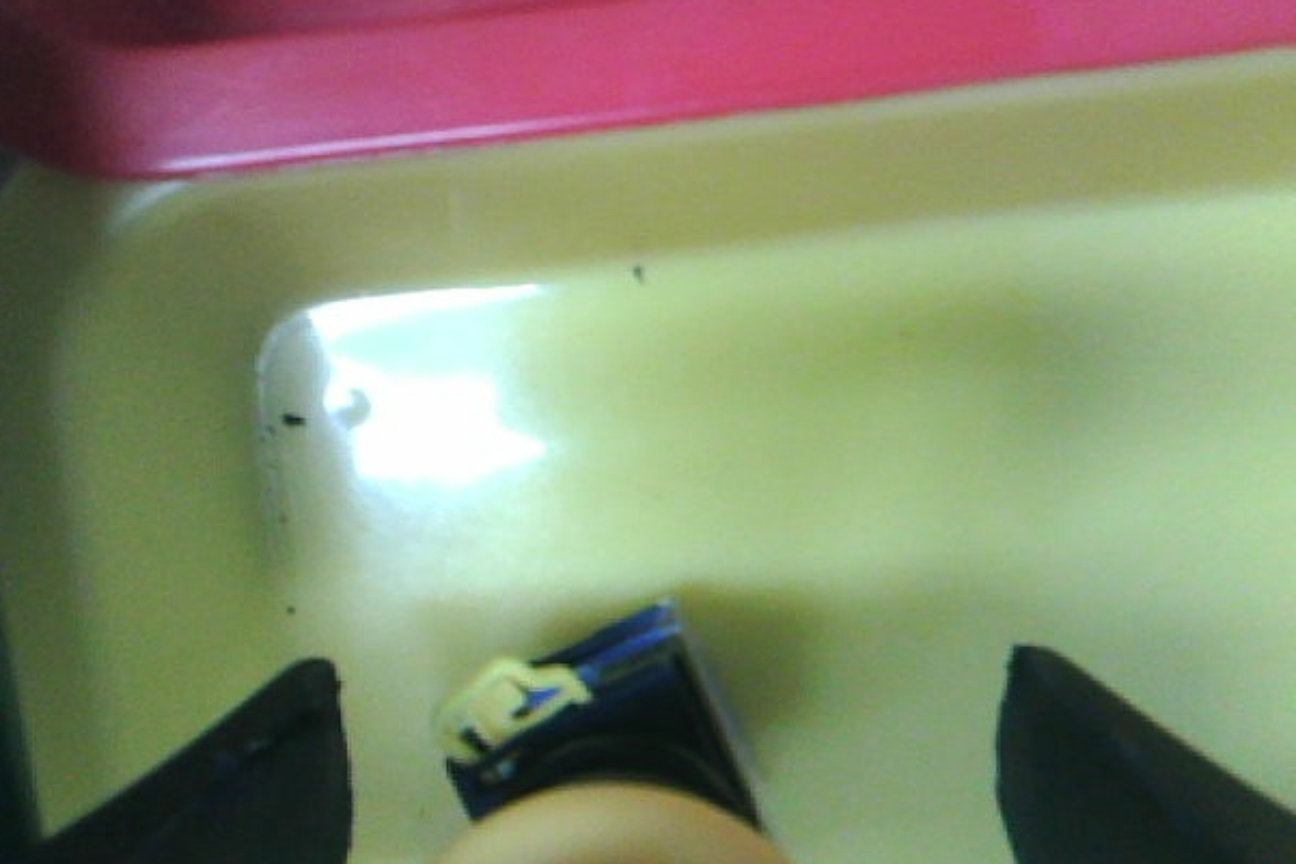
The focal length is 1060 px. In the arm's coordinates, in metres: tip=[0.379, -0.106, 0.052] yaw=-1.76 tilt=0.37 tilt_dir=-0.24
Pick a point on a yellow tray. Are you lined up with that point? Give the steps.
Yellow tray: at (917, 386)
Spot straight below the gripper: (695, 740)
Error right in the image: about 0.034 m
Error up in the image: about 0.040 m
Image right, in the arm's axes = (cos(yaw), sin(yaw)) = (cos(-1.76), sin(-1.76)) = (-0.188, -0.982)
Image up, in the arm's axes = (-sin(yaw), cos(yaw)) = (0.982, -0.188)
Move = error right * image right + error up * image up = 0.034 * (-0.188, -0.982) + 0.040 * (0.982, -0.188) = (0.033, -0.041) m
Target = tip + move = (0.379, -0.106) + (0.033, -0.041) = (0.412, -0.147) m
Length of the move = sqrt(0.033^2 + (-0.041)^2) = 0.053 m
Lined up (within 0.02 m)? 0.053 >= 0.02, so no
